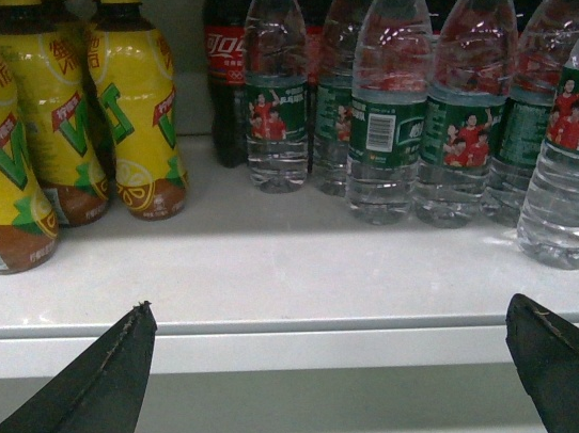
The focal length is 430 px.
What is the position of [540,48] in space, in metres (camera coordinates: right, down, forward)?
(0.194, -0.131, 0.333)

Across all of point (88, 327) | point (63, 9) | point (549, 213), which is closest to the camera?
point (88, 327)

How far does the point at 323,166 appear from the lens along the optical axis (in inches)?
18.08

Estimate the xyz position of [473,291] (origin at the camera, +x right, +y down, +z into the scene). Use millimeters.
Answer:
(139, 57, 322)

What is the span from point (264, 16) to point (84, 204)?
237 millimetres

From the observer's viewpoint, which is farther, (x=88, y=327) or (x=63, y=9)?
(x=63, y=9)

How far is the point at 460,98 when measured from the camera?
340mm

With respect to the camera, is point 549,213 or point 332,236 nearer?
point 549,213

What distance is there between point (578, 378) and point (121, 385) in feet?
0.281

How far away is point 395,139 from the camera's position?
1.181ft

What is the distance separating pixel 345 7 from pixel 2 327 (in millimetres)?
366

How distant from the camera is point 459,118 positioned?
34.7 cm

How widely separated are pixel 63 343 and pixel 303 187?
0.928 feet

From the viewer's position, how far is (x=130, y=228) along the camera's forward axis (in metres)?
0.402

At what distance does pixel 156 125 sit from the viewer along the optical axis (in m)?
0.370

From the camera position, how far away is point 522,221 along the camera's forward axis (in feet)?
1.178

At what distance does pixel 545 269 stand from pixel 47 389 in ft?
1.213

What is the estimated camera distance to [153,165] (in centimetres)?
38.5

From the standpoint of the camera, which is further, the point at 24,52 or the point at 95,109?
the point at 95,109

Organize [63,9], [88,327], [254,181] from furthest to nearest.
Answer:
[254,181], [63,9], [88,327]

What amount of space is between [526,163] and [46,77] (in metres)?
0.396

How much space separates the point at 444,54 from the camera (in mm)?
336

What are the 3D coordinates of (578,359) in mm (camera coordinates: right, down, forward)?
(53, 27, 78)
